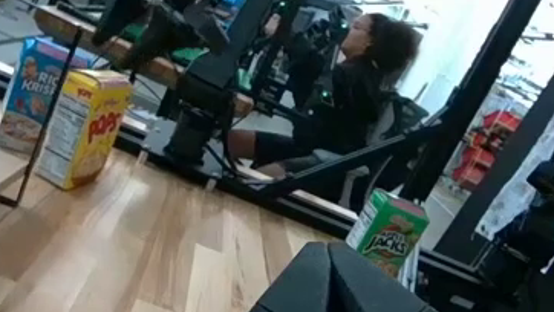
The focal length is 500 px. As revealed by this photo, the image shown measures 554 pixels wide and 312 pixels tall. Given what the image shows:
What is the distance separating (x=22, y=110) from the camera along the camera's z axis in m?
0.568

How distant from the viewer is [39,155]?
1.800 feet

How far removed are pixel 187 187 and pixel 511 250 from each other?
574mm

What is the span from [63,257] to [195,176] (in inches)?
13.03

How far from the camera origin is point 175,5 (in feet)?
1.739

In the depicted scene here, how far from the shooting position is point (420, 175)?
2.572 ft

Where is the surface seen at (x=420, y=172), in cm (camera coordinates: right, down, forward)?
(22.8, 2.6, 78.3)

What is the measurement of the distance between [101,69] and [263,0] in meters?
0.270

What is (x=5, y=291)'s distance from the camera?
0.364 meters

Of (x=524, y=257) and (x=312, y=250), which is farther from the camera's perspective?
(x=524, y=257)

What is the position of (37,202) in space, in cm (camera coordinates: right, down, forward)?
(-24.1, 4.7, 50.1)

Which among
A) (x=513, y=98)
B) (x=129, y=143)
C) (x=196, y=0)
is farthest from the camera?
(x=513, y=98)

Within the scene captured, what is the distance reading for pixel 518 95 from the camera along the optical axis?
4.380 metres

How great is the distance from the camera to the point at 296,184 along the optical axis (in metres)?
0.778

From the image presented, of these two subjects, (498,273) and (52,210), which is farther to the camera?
(498,273)

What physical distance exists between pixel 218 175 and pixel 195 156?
44mm

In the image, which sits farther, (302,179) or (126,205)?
(302,179)

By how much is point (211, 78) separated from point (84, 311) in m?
0.413

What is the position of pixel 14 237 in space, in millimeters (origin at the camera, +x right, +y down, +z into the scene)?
(-229, 72, 432)

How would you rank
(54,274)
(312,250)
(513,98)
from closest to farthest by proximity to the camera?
(312,250) < (54,274) < (513,98)

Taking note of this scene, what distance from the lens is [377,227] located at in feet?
2.175

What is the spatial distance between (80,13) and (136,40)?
5.133 feet

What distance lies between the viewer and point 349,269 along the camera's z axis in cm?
8.9
